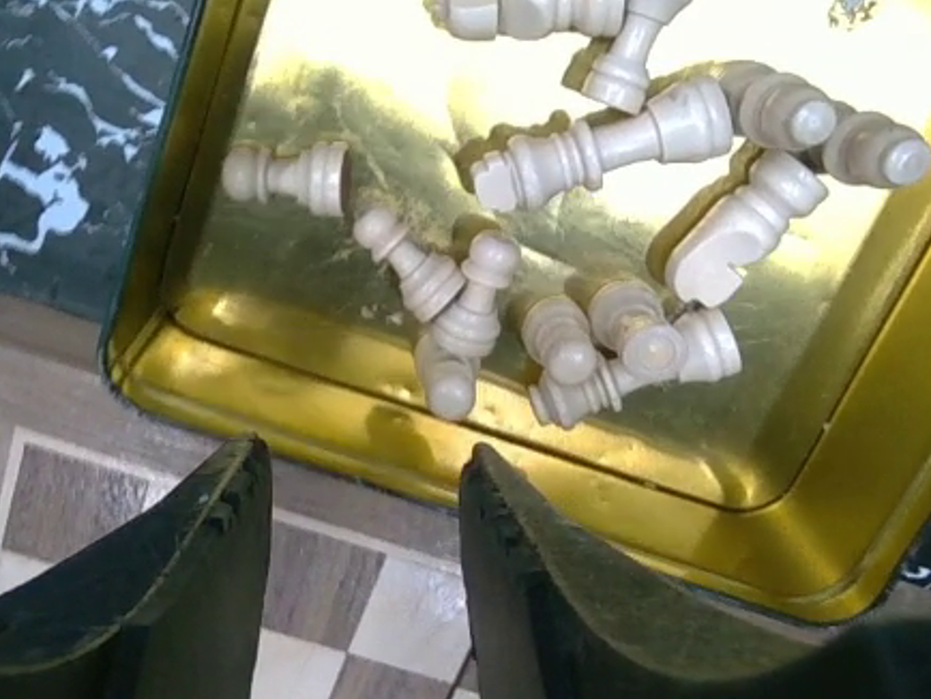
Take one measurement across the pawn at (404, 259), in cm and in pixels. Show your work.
Real span ≈ 2.8 cm
Edge pixels: (360, 216), (447, 302)
Span in pixels = sqrt((447 - 360)^2 + (302 - 216)^2) = 122 px
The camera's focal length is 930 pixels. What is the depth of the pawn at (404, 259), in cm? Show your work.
Distance from the camera = focal length * real span / span in pixels = 930 * 2.8 / 122 = 21.3 cm
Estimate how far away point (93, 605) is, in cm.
7.9
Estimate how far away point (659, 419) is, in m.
0.233
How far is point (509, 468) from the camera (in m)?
0.123
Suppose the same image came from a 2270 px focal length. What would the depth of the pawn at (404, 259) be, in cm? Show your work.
Distance from the camera = focal length * real span / span in pixels = 2270 * 2.8 / 122 = 52.1 cm
